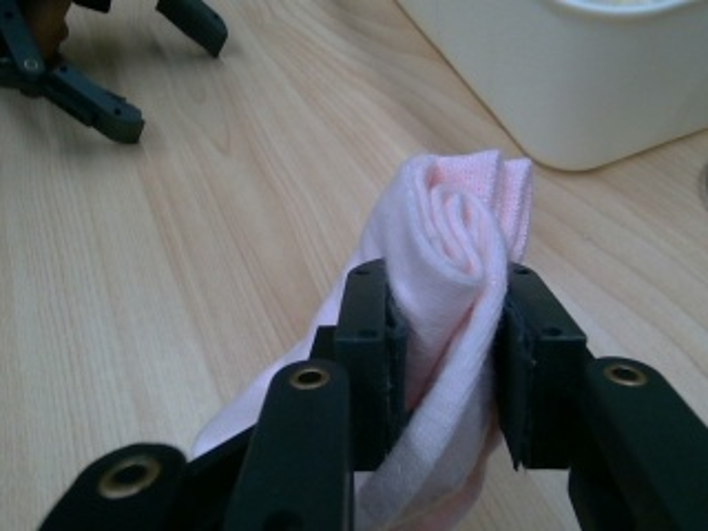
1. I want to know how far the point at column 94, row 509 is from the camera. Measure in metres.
around 0.053 m
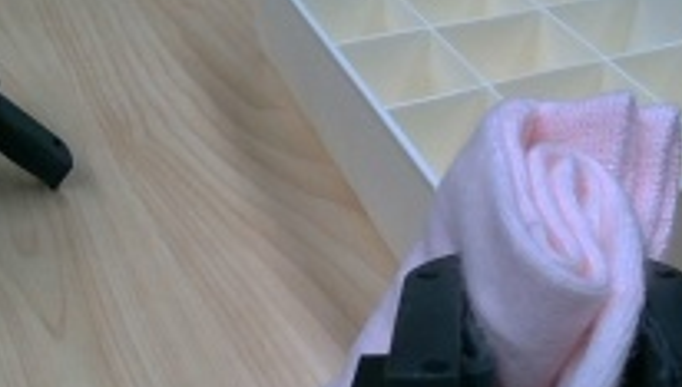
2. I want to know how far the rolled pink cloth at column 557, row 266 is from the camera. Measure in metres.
around 0.080 m
